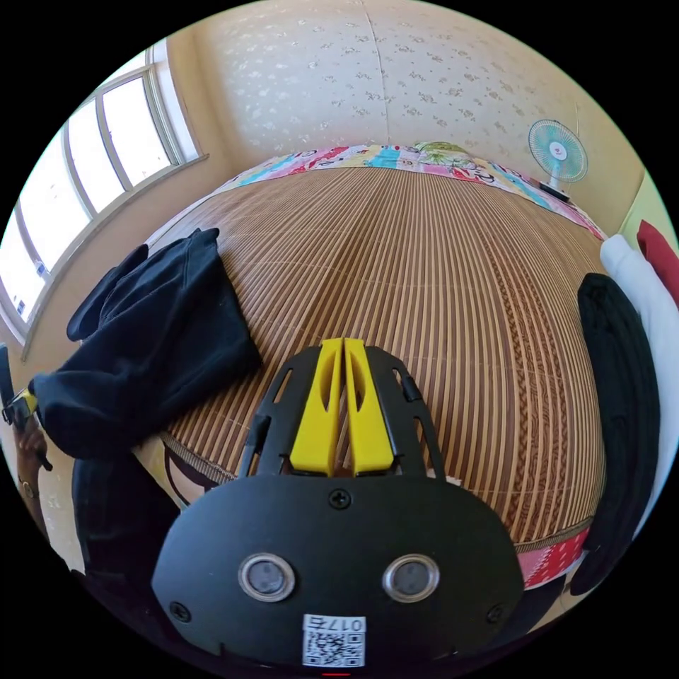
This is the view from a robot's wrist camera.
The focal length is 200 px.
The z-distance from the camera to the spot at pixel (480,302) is 0.184 metres.
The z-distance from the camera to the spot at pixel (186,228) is 0.536 metres.
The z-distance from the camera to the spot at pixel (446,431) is 0.127 metres.
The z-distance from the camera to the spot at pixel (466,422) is 0.127 metres.
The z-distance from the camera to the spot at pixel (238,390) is 0.170 metres.
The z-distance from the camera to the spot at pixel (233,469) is 0.131 metres.
